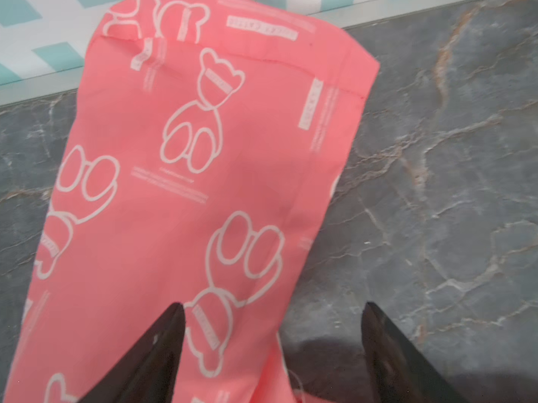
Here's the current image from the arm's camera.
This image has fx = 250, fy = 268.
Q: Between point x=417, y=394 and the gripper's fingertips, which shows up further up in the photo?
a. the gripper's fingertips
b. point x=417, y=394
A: a
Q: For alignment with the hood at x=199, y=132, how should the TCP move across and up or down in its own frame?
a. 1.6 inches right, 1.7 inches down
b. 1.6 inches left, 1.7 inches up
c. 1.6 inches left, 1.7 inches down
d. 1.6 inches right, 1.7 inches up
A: b
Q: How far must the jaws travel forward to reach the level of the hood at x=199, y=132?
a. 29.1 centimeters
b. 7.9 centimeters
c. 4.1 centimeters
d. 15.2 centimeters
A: b
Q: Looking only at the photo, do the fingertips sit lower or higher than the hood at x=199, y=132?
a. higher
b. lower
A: b
